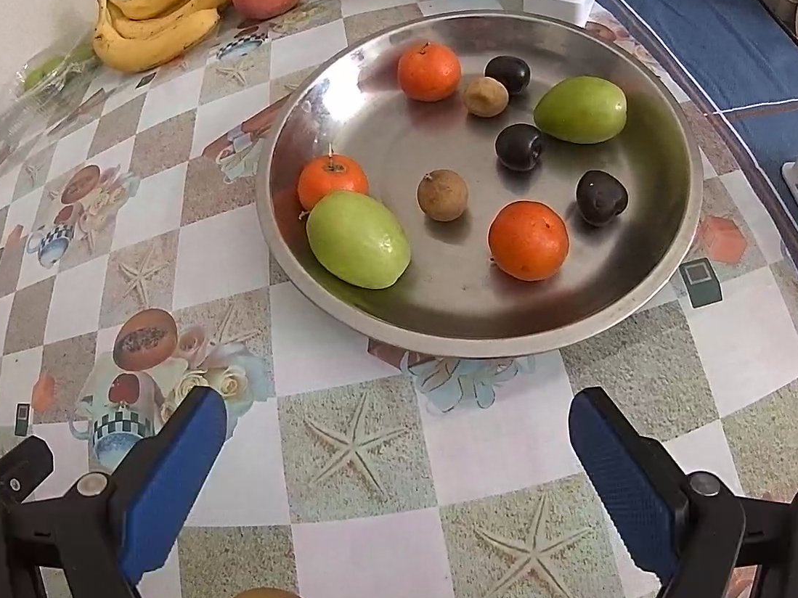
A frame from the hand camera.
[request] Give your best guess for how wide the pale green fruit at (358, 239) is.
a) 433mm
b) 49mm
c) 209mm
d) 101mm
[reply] b
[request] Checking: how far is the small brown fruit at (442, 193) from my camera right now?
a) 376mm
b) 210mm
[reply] b
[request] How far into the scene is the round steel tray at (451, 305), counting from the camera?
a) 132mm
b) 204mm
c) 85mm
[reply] b
